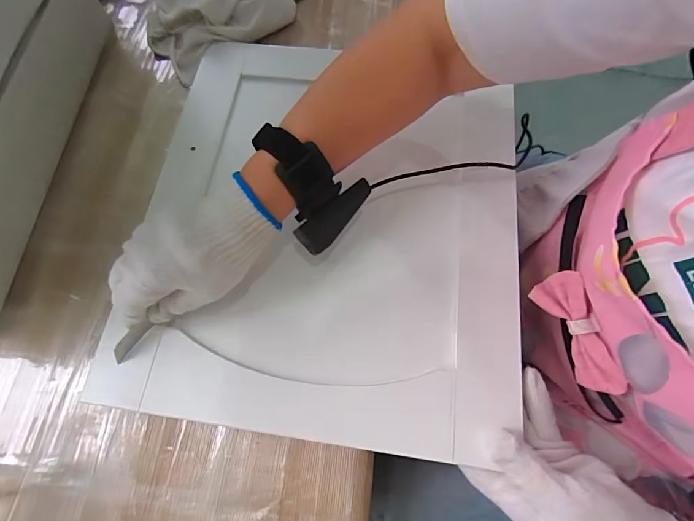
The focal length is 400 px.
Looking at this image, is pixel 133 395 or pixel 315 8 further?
pixel 315 8

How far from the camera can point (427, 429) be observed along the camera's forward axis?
30.3 cm

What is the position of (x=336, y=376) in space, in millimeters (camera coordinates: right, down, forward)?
(-9, 91, 318)

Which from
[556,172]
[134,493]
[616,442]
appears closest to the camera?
[134,493]

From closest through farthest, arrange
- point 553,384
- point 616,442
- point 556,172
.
point 616,442, point 553,384, point 556,172

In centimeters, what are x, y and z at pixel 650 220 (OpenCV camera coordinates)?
(16.9, -2.2, 23.5)

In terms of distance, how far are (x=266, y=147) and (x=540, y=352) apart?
326 millimetres

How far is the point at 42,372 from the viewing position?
328 millimetres

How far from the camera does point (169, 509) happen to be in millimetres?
289

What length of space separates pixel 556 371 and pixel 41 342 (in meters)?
0.467

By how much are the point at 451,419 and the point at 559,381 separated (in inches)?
5.89

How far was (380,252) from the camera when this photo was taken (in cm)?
34.9

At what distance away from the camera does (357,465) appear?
0.302m

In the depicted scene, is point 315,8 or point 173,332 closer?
point 173,332

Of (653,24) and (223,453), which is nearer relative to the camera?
(653,24)

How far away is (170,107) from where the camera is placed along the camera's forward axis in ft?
1.421

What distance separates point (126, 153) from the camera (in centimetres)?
40.9

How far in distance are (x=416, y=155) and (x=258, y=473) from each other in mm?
306

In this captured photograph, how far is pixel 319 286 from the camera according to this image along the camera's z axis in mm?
344

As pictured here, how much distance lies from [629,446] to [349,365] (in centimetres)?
25.1

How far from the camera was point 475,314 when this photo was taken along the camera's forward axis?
33.7 cm

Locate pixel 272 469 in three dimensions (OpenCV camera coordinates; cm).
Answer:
(-5.6, 15.6, 30.0)

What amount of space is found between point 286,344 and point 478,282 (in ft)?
0.553
